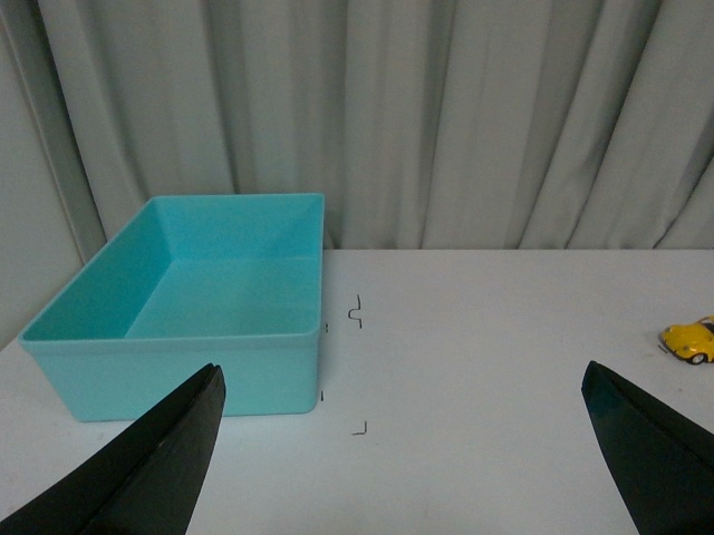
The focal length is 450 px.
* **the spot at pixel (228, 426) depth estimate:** 15.9 inches.
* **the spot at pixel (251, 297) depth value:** 22.5 inches.
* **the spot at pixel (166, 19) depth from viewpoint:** 19.3 inches.
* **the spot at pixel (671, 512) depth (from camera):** 3.0 inches.
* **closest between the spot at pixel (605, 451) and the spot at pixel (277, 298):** The spot at pixel (605, 451).
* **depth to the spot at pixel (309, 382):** 15.5 inches.
